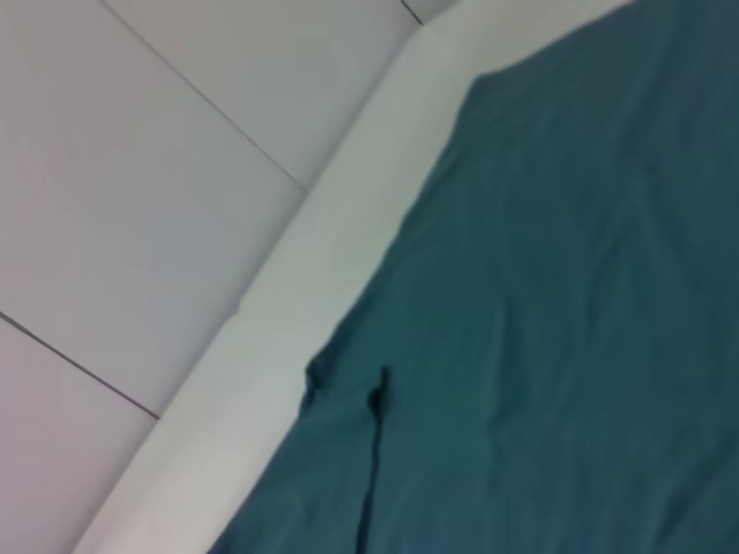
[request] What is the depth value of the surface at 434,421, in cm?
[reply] 44.0 centimeters
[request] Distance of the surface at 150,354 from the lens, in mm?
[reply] 878 millimeters
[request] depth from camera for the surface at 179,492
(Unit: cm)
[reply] 67.5 centimeters
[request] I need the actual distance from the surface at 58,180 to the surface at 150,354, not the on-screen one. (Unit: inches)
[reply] 9.2 inches
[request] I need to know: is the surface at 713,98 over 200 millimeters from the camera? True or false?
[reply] True
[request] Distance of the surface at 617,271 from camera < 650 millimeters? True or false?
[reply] True
